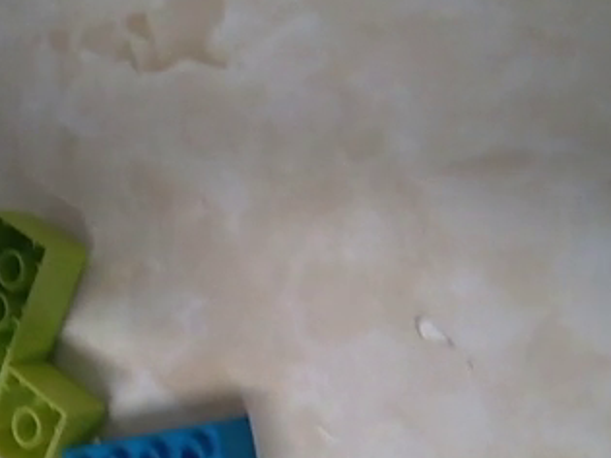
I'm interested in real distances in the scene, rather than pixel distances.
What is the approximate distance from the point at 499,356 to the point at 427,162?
0.056m

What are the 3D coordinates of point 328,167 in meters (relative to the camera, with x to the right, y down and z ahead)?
(0.006, -0.017, 0.228)

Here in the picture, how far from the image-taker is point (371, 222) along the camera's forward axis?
221mm

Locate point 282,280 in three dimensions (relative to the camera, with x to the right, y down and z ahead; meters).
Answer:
(-0.007, 0.016, 0.232)

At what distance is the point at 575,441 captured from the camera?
0.627ft

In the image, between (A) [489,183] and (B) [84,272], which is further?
(B) [84,272]

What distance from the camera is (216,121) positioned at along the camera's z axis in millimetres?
247

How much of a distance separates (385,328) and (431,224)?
0.104 ft

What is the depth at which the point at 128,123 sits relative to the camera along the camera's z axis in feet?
0.862

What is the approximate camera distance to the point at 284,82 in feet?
0.779

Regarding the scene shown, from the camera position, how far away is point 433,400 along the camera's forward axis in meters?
0.208

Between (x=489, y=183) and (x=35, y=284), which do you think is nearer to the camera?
(x=489, y=183)

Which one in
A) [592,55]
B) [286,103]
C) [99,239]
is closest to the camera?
[592,55]

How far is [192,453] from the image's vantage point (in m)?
0.219

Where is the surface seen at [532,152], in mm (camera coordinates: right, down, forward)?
(57, -19, 203)

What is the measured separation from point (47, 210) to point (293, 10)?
115 millimetres

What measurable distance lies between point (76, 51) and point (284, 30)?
0.084 meters

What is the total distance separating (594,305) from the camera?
19.3 cm

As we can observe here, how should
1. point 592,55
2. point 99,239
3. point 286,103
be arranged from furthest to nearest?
point 99,239
point 286,103
point 592,55

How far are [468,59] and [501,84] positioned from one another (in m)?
0.012

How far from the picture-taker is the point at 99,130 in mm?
268

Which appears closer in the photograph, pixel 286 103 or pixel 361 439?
pixel 361 439

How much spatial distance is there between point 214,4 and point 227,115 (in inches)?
1.42
